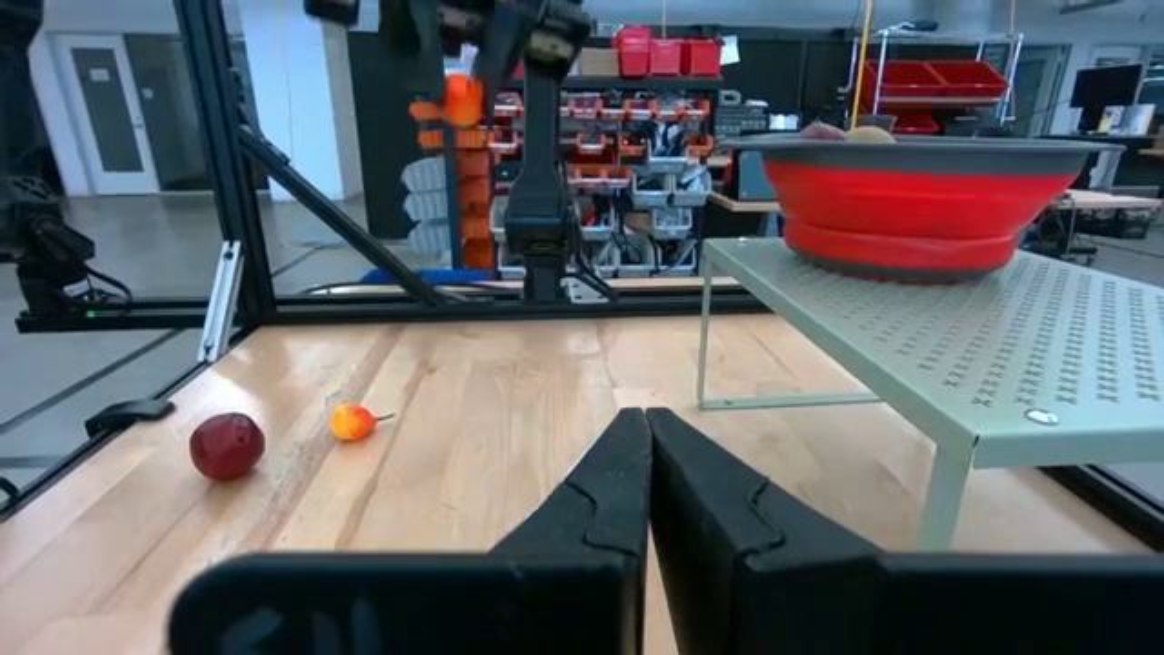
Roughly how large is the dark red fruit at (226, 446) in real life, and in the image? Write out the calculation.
Real size ≈ 4.7 cm
Edge pixels: (203, 422), (250, 470)
Apparent size = √((250 − 203)² + (470 − 422)²) = 67 px
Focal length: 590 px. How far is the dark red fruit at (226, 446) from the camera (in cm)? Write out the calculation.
Depth = focal length × real size ÷ apparent size = 590 × 4.7 ÷ 67 = 41.4 cm
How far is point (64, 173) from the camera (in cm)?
471.7
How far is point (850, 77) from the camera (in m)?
5.031
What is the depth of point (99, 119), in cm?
467.9
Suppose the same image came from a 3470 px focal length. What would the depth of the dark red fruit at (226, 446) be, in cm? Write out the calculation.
Depth = focal length × real size ÷ apparent size = 3470 × 4.7 ÷ 67 = 243.4 cm
